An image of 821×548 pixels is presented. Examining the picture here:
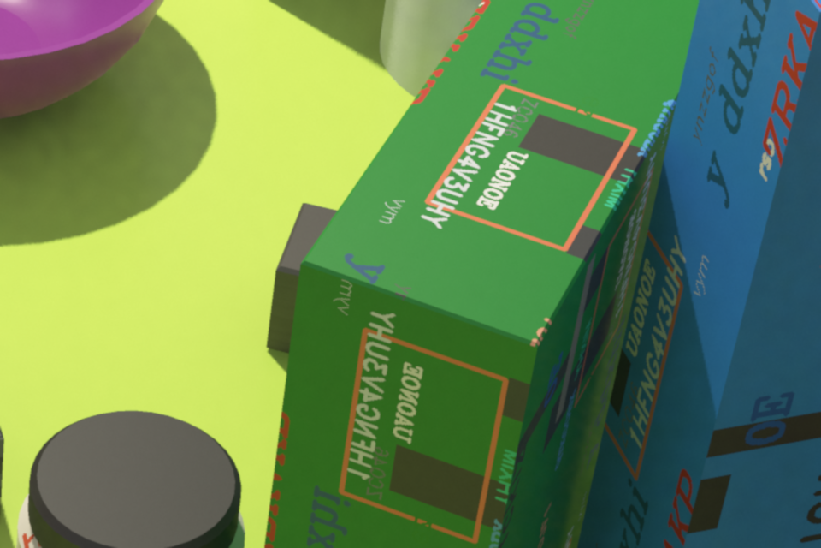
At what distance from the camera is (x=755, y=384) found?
79.2 cm

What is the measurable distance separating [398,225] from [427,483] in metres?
0.067

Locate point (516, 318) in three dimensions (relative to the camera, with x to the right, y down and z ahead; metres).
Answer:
(0.026, 0.011, 0.740)

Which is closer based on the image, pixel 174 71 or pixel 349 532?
pixel 349 532

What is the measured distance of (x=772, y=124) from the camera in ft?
2.435

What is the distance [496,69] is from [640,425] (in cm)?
10.9

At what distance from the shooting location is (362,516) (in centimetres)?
79.0

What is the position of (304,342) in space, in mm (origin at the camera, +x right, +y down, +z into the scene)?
(-27, 17, 762)

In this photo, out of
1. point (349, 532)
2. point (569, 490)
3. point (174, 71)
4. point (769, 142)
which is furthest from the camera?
point (174, 71)

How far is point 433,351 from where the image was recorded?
747mm

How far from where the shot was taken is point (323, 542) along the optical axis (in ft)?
2.629

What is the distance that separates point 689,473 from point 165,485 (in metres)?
0.144

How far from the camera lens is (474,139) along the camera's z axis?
79.2cm

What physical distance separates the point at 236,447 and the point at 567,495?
0.524 ft

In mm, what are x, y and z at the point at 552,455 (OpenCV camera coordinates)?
(38, 49, 816)

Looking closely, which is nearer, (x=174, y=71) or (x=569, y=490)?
(x=569, y=490)

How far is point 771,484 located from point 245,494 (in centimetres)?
21.5

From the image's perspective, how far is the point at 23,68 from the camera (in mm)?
1044

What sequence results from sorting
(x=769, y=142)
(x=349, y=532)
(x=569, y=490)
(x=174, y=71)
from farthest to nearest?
1. (x=174, y=71)
2. (x=569, y=490)
3. (x=349, y=532)
4. (x=769, y=142)

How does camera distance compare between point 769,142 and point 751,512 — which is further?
point 751,512

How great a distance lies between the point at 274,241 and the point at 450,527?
308 millimetres

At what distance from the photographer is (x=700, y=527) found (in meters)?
0.824

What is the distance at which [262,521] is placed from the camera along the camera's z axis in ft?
3.171
